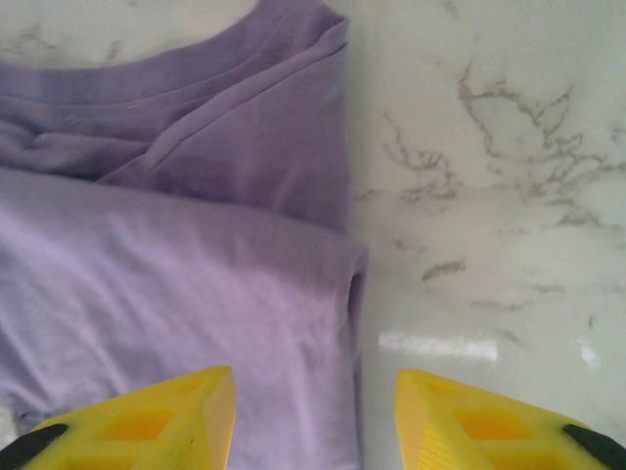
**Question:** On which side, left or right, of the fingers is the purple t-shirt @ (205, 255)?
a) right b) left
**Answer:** b) left

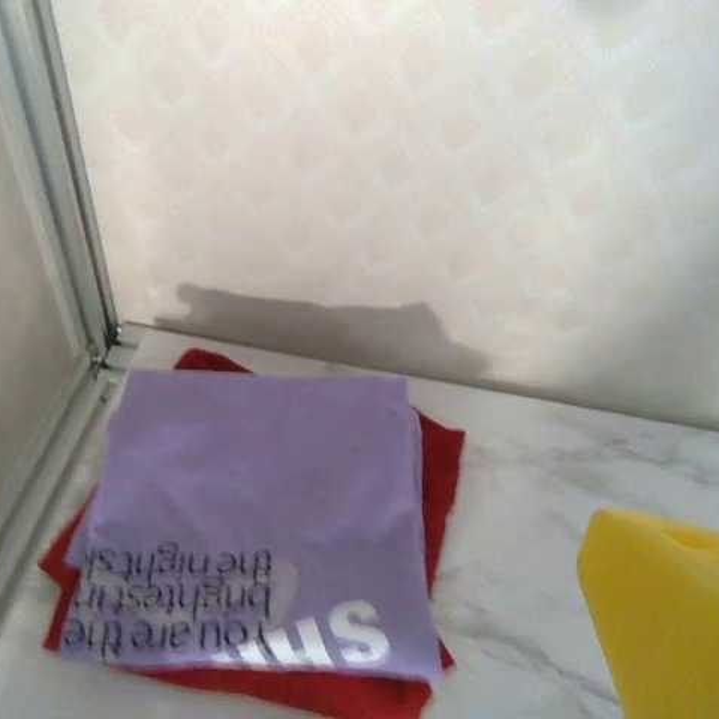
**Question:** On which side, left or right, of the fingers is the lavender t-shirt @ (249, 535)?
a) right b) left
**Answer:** b) left

